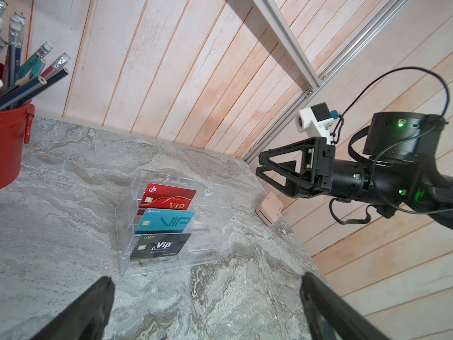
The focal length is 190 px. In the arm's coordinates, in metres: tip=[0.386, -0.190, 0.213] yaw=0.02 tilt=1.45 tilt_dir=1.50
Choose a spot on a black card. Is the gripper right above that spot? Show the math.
Black card: at (158, 246)
Spot straight below the gripper: below the picture
Offset right in the picture ≈ 0.024 m
Offset up in the picture ≈ 0.125 m
Picture right, in the arm's axes = (cos(yaw), sin(yaw)) = (cos(0.02), sin(0.02)) = (1.000, 0.020)
Picture up, in the arm's axes = (-sin(yaw), cos(yaw)) = (-0.020, 1.000)
Move = offset right × picture right + offset up × picture up = 0.024 × (1.000, 0.020) + 0.125 × (-0.020, 1.000) = (0.022, 0.125) m
Target = tip + move = (0.386, -0.190) + (0.022, 0.125) = (0.408, -0.065) m
Length of the move = √(0.022² + 0.125²) = 0.127 m
Lined up (within 0.02 m)? 0.127 ≥ 0.02, so no
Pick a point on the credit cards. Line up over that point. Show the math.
Credit cards: at (164, 220)
Spot straight below the gripper: below the picture
Offset right in the picture ≈ 0.016 m
Offset up in the picture ≈ 0.147 m
Picture right, in the arm's axes = (cos(yaw), sin(yaw)) = (cos(0.02), sin(0.02)) = (1.000, 0.020)
Picture up, in the arm's axes = (-sin(yaw), cos(yaw)) = (-0.020, 1.000)
Move = offset right × picture right + offset up × picture up = 0.016 × (1.000, 0.020) + 0.147 × (-0.020, 1.000) = (0.013, 0.147) m
Target = tip + move = (0.386, -0.190) + (0.013, 0.147) = (0.399, -0.043) m
Length of the move = √(0.013² + 0.147²) = 0.148 m
Already lined up (within 0.02 m)? 0.148 ≥ 0.02, so no
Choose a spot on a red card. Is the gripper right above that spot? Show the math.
Red card: at (166, 196)
Spot straight below the gripper: below the picture
Offset right in the picture ≈ 0.004 m
Offset up in the picture ≈ 0.167 m
Picture right, in the arm's axes = (cos(yaw), sin(yaw)) = (cos(0.02), sin(0.02)) = (1.000, 0.020)
Picture up, in the arm's axes = (-sin(yaw), cos(yaw)) = (-0.020, 1.000)
Move = offset right × picture right + offset up × picture up = 0.004 × (1.000, 0.020) + 0.167 × (-0.020, 1.000) = (0.001, 0.167) m
Target = tip + move = (0.386, -0.190) + (0.001, 0.167) = (0.387, -0.023) m
Length of the move = √(0.001² + 0.167²) = 0.167 m
Lined up (within 0.02 m)? 0.167 ≥ 0.02, so no
